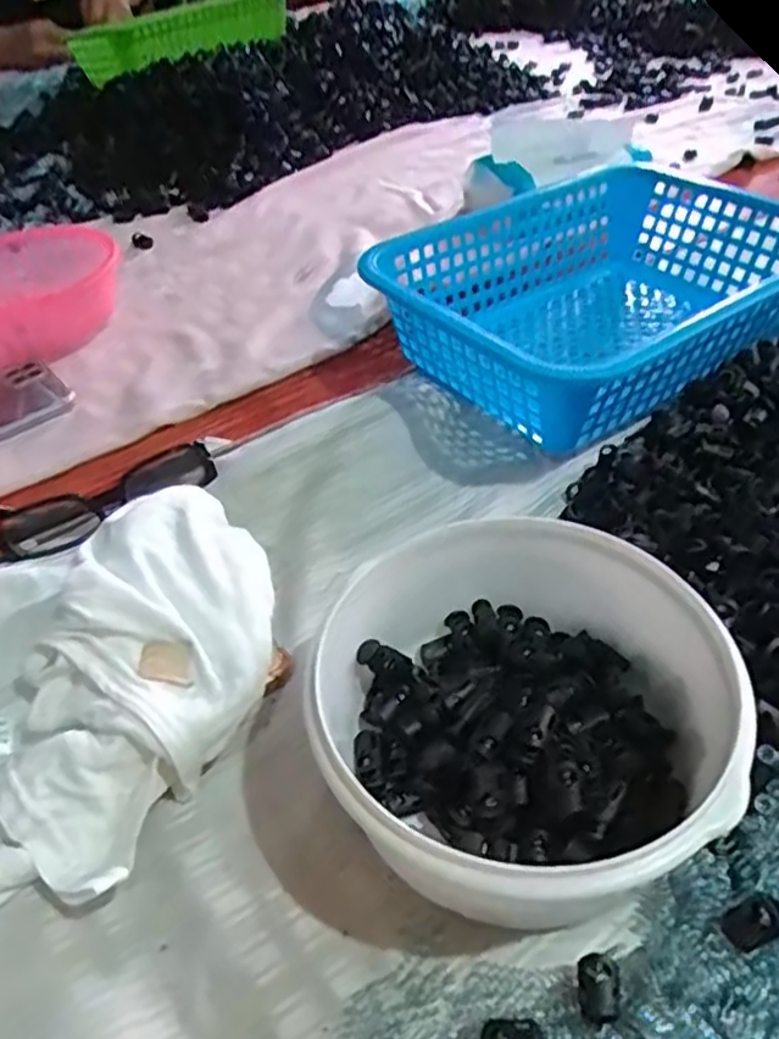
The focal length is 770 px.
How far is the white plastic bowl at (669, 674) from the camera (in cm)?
31.4
